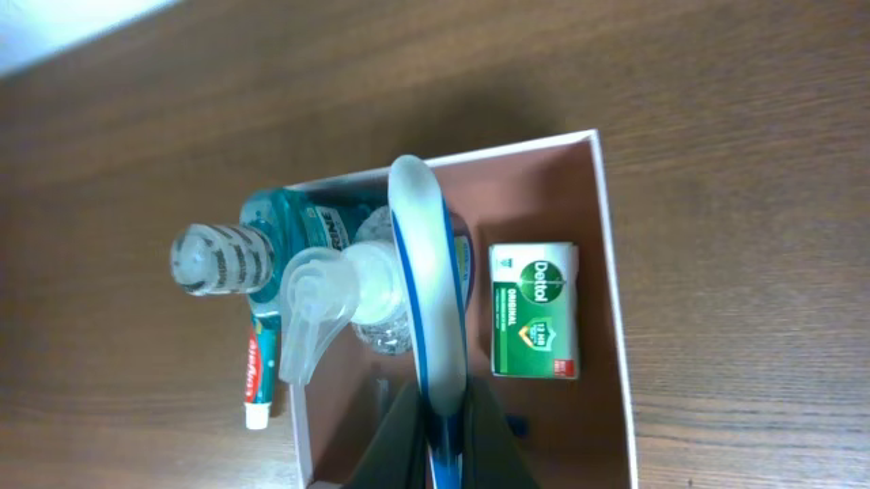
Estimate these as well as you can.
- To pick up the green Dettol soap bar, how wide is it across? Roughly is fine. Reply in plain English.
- Around 0.05 metres across.
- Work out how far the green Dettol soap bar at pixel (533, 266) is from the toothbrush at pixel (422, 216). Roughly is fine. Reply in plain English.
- 0.22 metres or so.
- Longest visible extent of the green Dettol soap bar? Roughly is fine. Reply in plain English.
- I make the green Dettol soap bar about 0.09 metres.
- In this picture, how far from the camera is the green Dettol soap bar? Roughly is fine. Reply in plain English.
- It's about 0.28 metres away.
